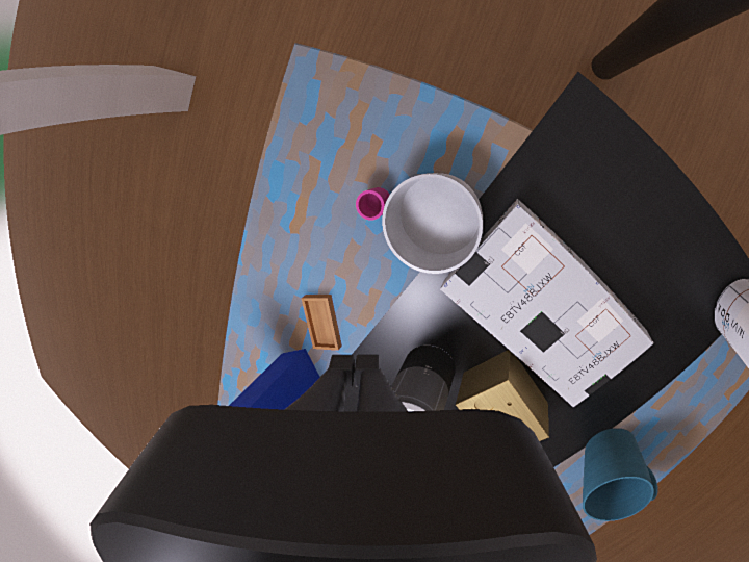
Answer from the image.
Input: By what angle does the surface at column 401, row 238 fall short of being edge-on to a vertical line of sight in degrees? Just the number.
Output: 6
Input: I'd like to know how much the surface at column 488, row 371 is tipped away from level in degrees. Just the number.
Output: 90
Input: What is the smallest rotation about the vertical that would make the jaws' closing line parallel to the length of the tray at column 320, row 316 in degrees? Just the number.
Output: 81
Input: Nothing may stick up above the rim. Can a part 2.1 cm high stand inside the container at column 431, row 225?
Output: yes
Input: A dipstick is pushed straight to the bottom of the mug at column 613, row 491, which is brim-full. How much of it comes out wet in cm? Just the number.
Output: 9.3
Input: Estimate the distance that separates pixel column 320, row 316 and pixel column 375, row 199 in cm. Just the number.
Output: 18.0
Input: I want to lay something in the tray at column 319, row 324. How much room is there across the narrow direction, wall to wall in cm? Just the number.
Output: 3.1
